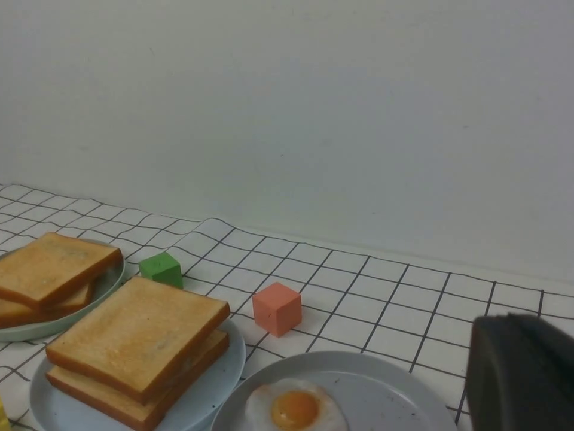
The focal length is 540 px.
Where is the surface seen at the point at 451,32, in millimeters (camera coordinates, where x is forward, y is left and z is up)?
(528, -158, 177)

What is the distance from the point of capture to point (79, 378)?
1.550 feet

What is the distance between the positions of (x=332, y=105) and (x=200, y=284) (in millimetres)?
256

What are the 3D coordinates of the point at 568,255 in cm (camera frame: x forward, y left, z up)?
(57.2, -29.7, -4.2)

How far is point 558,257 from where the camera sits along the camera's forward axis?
0.58 m

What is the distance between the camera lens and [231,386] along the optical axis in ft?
1.56

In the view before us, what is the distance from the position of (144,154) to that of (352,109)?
1.045 ft

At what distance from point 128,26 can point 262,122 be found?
0.681 ft

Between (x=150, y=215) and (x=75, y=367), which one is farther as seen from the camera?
(x=150, y=215)

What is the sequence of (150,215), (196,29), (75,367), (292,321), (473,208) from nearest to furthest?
(75,367)
(292,321)
(473,208)
(196,29)
(150,215)

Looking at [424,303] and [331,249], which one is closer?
[424,303]

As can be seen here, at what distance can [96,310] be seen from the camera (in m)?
0.51

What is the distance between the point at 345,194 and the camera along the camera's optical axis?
0.66 metres

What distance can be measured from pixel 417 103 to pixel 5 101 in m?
0.63

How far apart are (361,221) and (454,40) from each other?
9.16 inches

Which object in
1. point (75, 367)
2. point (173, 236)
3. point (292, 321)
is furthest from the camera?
point (173, 236)

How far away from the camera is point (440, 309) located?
22.10 inches

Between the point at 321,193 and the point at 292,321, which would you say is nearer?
the point at 292,321

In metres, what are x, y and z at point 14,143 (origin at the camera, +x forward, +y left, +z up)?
(0.873, 0.433, 0.114)

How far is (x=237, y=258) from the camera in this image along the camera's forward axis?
2.218 feet

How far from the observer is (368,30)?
1.838ft

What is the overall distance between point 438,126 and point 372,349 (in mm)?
241

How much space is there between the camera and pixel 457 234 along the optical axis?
615 millimetres
